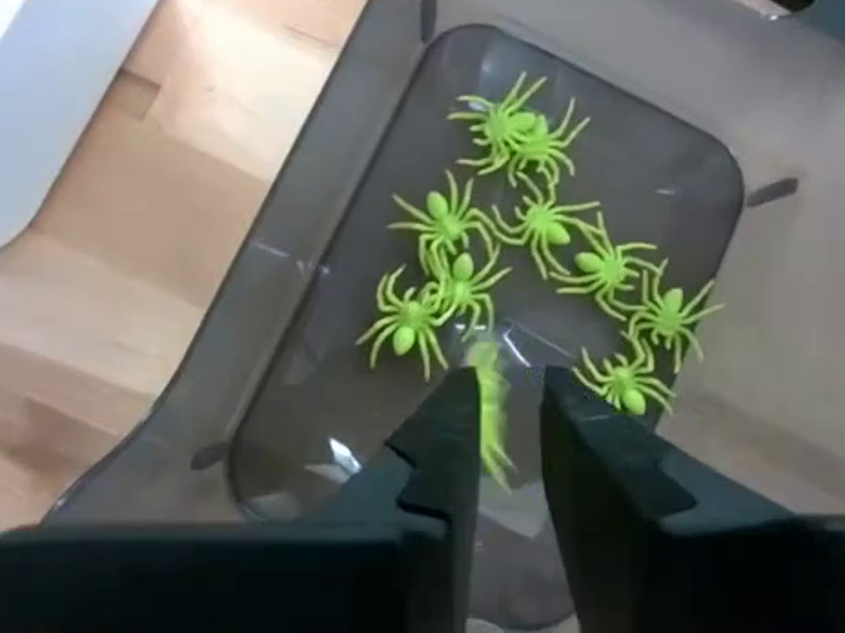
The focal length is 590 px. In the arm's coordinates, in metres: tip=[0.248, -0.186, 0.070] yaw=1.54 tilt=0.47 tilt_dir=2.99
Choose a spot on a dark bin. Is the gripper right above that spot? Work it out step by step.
Dark bin: at (833, 215)
Where the gripper would land: (484, 389)
Error right in the image ≈ 0.118 m
Error up in the image ≈ 0.058 m
Image right, in the arm's axes = (cos(yaw), sin(yaw)) = (cos(1.54), sin(1.54)) = (0.031, 1.000)
Image up, in the arm's axes = (-sin(yaw), cos(yaw)) = (-1.000, 0.031)
Move = error right × image right + error up × image up = 0.118 × (0.031, 1.000) + 0.058 × (-1.000, 0.031) = (-0.054, 0.120) m
Target = tip + move = (0.248, -0.186) + (-0.054, 0.120) = (0.194, -0.066) m
Distance to move = √((-0.054)² + 0.120²) = 0.132 m
Lined up (within 0.02 m)? 0.132 ≥ 0.02, so no
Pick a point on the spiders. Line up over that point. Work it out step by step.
Spiders: at (610, 268)
Where the gripper would land: (484, 389)
Error right in the image ≈ 0.040 m
Error up in the image ≈ 0.037 m
Image right, in the arm's axes = (cos(yaw), sin(yaw)) = (cos(1.54), sin(1.54)) = (0.031, 1.000)
Image up, in the arm's axes = (-sin(yaw), cos(yaw)) = (-1.000, 0.031)
Move = error right × image right + error up × image up = 0.040 × (0.031, 1.000) + 0.037 × (-1.000, 0.031) = (-0.036, 0.041) m
Target = tip + move = (0.248, -0.186) + (-0.036, 0.041) = (0.212, -0.145) m
Distance to move = √((-0.036)² + 0.041²) = 0.055 m
Lined up already (within 0.02 m)? 0.055 ≥ 0.02, so no
